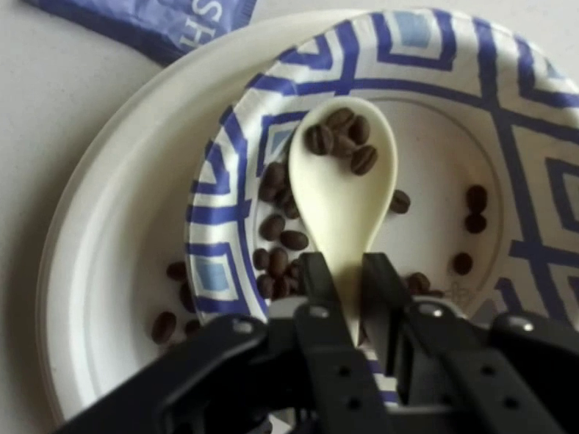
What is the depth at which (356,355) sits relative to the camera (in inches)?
4.08

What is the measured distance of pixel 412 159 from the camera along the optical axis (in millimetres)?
219

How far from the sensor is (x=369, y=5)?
210 mm

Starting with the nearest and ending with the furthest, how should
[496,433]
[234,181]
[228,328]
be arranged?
[496,433], [228,328], [234,181]

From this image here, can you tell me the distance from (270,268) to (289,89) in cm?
7.1

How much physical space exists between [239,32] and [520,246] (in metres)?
0.13

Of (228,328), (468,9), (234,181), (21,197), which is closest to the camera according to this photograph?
(228,328)

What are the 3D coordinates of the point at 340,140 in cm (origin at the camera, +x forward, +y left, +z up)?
(17.9, -1.6, 2.5)

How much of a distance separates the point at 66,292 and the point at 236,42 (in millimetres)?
107

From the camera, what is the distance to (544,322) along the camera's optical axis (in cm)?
12.5

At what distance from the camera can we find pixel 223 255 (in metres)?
0.17

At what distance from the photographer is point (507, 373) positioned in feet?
0.33

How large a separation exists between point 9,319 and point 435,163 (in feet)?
0.58

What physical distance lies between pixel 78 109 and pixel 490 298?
0.18 meters

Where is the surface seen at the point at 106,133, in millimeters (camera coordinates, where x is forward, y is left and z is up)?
(192, 66, 30)

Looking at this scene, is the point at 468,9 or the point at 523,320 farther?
the point at 468,9

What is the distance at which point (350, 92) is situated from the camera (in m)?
0.19

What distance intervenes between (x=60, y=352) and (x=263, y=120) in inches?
4.31

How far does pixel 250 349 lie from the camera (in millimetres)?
113

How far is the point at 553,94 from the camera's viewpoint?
182 mm

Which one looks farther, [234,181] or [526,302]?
[526,302]

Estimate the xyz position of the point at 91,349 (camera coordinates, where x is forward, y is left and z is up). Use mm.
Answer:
(193, 73, -49)
